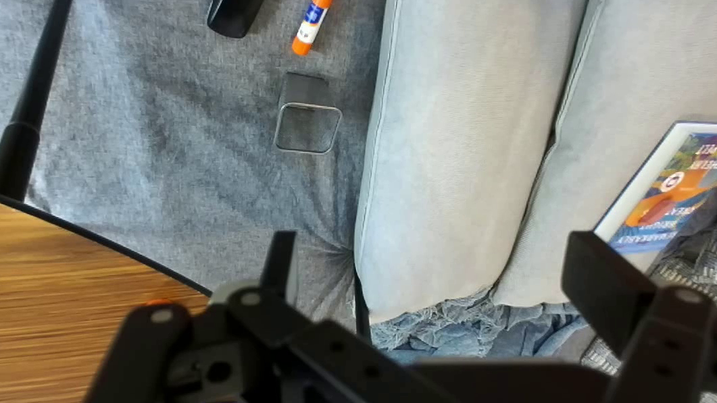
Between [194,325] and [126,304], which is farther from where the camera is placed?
[126,304]

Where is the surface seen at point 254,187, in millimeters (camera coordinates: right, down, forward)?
(-195, -27, 918)

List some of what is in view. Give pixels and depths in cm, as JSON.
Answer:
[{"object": "stationery holder", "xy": [305, 90], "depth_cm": 83.1}]

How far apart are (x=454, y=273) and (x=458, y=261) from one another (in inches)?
1.17

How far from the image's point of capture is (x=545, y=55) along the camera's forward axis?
0.692 meters

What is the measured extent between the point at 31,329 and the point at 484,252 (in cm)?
71.2

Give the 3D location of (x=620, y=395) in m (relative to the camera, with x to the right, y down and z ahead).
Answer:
(0.040, 0.030, 0.079)

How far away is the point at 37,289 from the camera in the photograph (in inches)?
14.34

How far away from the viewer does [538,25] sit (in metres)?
0.663

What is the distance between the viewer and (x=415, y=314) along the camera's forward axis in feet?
3.592

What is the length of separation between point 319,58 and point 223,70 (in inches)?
6.17

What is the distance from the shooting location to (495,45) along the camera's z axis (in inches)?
25.84

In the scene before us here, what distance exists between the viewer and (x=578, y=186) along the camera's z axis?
0.795 m

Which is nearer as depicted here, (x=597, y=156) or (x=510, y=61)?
(x=510, y=61)

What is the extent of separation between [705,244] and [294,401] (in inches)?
57.28

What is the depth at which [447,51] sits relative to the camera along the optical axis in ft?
2.149

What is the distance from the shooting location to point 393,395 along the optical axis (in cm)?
7.8

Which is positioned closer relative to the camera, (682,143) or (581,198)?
(682,143)
